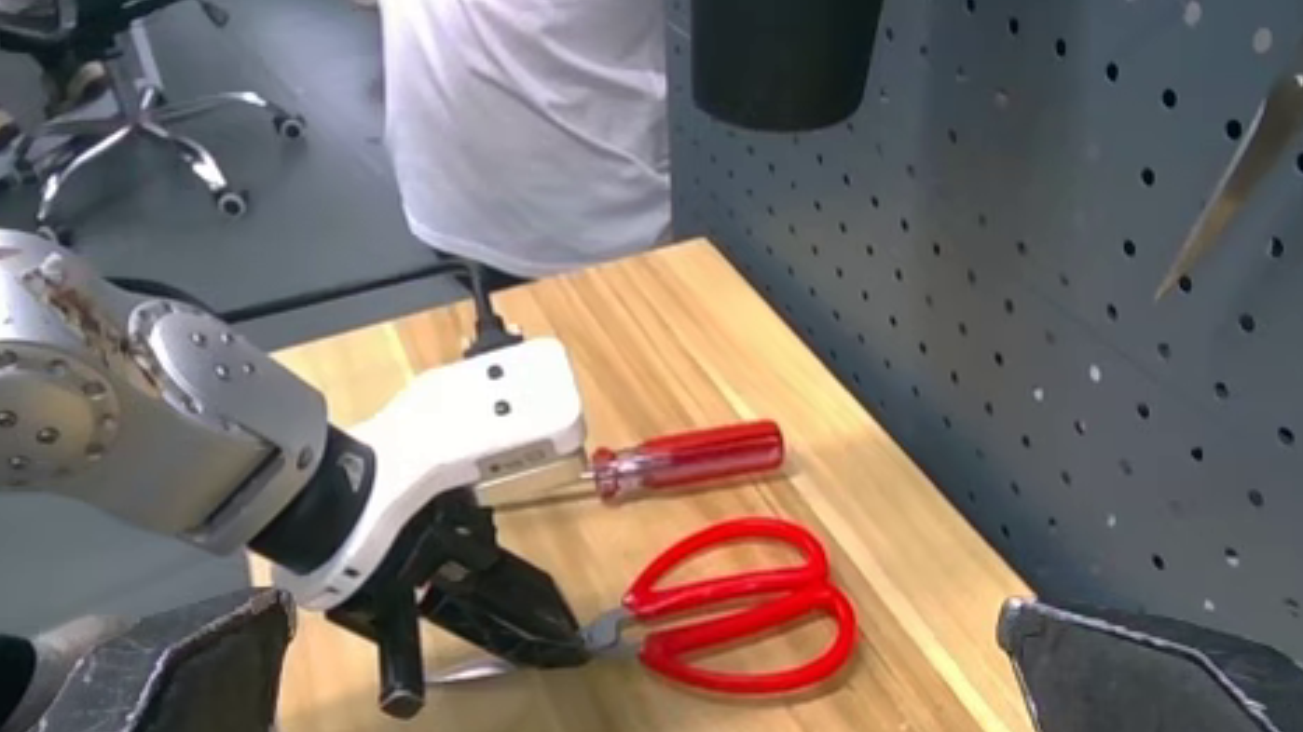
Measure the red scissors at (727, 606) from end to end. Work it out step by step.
True span ≈ 8.6 cm
Opposite edges: (622, 606), (851, 606)
Apparent span = 851 - 622 = 229 px
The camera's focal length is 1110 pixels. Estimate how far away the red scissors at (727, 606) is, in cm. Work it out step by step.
Depth = focal length · true span / apparent span = 1110 · 8.6 / 229 = 41.7 cm
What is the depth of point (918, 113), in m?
0.430
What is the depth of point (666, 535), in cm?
46.6
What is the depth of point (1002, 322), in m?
0.416
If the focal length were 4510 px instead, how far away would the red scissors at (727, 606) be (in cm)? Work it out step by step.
Depth = focal length · true span / apparent span = 4510 · 8.6 / 229 = 169.4 cm
